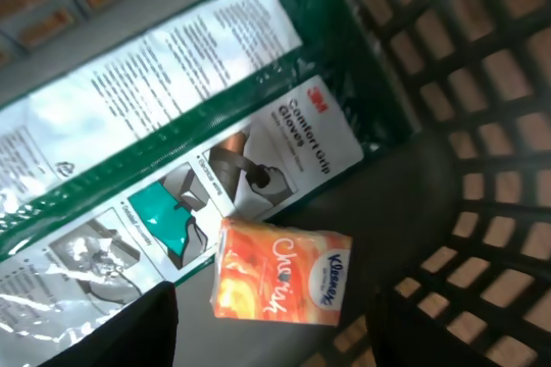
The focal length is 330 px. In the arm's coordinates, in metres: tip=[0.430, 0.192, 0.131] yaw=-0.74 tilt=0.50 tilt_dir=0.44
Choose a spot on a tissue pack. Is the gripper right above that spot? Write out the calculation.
Tissue pack: at (278, 267)
Going straight down, the gripper lands at: (237, 248)
Offset right in the image ≈ 0.021 m
Offset up in the image ≈ -0.010 m
Image right, in the arm's axes = (cos(yaw), sin(yaw)) = (cos(-0.74), sin(-0.74)) = (0.738, -0.674)
Image up, in the arm's axes = (-sin(yaw), cos(yaw)) = (0.674, 0.738)
Move = offset right × image right + offset up × image up = 0.021 × (0.738, -0.674) + (-0.010) × (0.674, 0.738) = (0.009, -0.022) m
Goal = tip + move = (0.430, 0.192) + (0.009, -0.022) = (0.439, 0.170) m
Length of the move = √(0.009² + (-0.022)²) = 0.024 m
Lined up (within 0.02 m)? 0.024 ≥ 0.02, so no
